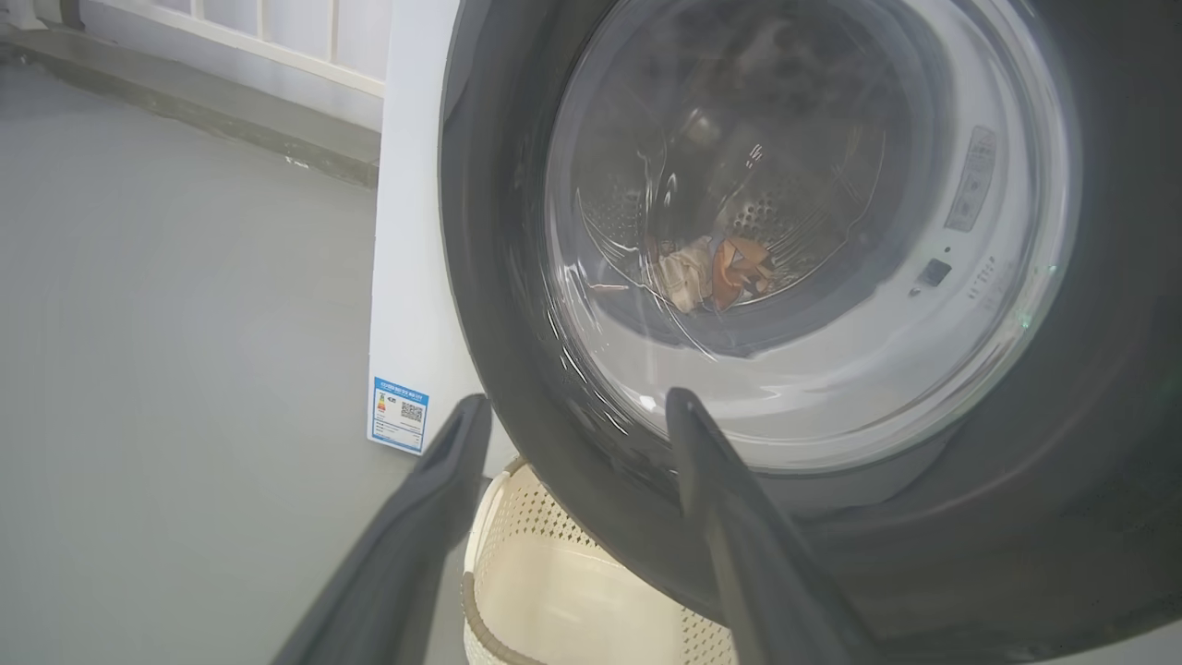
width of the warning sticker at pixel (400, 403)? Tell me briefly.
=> The warning sticker at pixel (400, 403) has a width of 6.7 centimetres.
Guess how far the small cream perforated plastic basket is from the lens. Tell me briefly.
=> The small cream perforated plastic basket has a depth from the camera of 51.7 centimetres.
